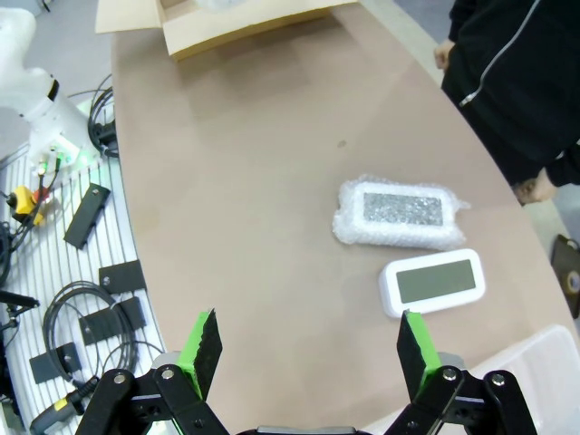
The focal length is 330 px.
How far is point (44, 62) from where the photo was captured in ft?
6.225

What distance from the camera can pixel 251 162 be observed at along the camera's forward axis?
0.505m

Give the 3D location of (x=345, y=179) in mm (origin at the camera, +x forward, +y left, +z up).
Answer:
(487, -83, 68)

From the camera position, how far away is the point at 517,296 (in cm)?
41.2

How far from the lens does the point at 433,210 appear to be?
16.17 inches

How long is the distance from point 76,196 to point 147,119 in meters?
0.302

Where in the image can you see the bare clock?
(433, 282)

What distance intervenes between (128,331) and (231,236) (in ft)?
0.987

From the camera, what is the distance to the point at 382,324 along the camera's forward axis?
0.414 m

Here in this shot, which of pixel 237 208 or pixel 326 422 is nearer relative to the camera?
pixel 326 422

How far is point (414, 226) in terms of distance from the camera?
405 mm

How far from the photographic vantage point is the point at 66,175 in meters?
0.678

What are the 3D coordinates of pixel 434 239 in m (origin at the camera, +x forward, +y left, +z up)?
(0.403, -0.189, -0.020)

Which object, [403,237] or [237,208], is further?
[237,208]

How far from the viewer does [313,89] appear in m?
0.551

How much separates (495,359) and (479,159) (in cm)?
32.8

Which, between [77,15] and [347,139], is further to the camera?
[77,15]

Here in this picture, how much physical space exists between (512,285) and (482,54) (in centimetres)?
40.6

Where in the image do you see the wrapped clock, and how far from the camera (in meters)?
(401, 210), 0.412 meters
